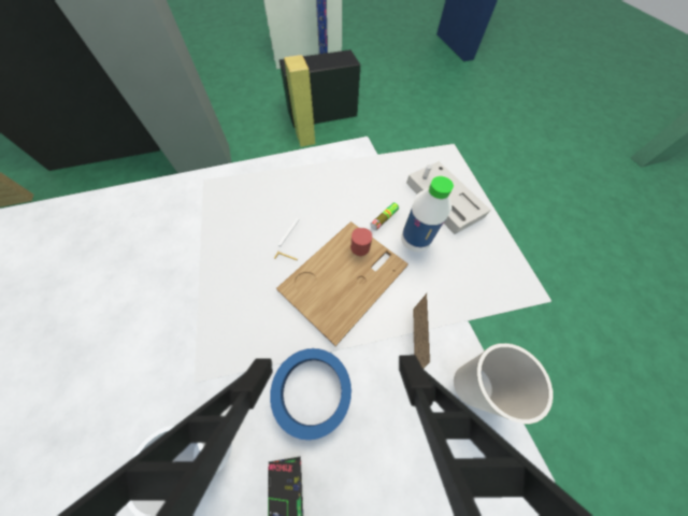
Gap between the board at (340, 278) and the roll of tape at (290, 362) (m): 0.012
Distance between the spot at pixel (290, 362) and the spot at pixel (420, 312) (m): 0.187
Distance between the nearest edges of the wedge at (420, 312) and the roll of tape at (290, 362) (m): 0.091
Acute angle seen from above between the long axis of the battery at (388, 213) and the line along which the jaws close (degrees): 46
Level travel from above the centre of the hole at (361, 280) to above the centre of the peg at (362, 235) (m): 0.060
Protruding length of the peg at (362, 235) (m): 0.036
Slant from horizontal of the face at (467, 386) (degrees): 83
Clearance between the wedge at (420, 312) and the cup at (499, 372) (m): 0.041
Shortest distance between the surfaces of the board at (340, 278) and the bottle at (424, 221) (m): 0.029
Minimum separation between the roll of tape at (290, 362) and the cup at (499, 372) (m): 0.137
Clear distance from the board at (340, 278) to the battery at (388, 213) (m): 0.018
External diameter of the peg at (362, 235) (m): 0.033
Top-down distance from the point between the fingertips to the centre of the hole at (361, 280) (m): 0.154
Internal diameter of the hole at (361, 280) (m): 0.015
